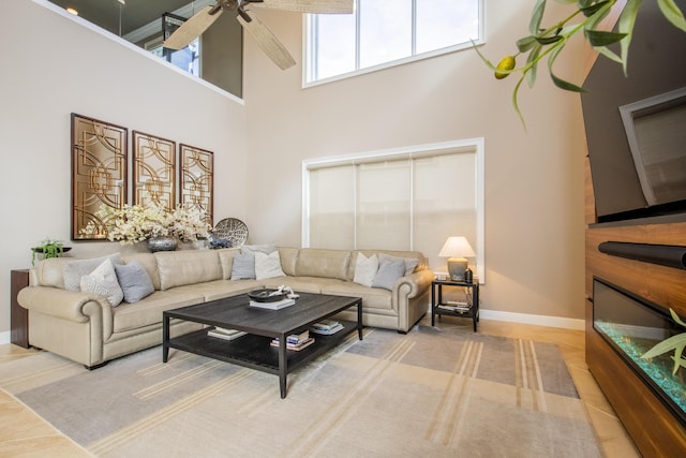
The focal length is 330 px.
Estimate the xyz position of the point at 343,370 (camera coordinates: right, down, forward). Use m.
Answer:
(0.00, 1.08, 2.52)

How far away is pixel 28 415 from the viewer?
1930 millimetres

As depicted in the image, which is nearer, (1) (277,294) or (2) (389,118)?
(1) (277,294)

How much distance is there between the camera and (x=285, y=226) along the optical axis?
18.0 ft

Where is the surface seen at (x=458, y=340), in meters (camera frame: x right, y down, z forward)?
(1.13, 1.09, 3.23)

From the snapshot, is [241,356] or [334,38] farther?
[334,38]

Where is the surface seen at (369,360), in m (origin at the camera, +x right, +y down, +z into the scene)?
(0.22, 1.08, 2.71)

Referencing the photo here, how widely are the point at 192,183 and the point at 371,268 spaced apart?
296 cm

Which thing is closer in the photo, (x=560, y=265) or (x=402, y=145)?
(x=560, y=265)

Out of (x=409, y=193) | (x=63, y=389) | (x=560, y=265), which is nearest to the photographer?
(x=63, y=389)

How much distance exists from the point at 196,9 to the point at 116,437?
6299 mm

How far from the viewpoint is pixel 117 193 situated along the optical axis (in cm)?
395

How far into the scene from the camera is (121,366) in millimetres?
2582

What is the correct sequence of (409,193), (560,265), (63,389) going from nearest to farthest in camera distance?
(63,389)
(560,265)
(409,193)

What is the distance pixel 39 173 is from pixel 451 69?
4.79m

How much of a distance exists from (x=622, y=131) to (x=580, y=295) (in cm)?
268

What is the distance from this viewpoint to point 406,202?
4566 mm

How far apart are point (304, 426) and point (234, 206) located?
442 cm

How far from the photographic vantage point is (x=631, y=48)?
1.23 meters

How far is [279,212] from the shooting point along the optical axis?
554 centimetres

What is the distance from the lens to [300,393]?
2.17m

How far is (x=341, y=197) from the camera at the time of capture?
5035mm

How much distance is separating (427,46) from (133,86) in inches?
151
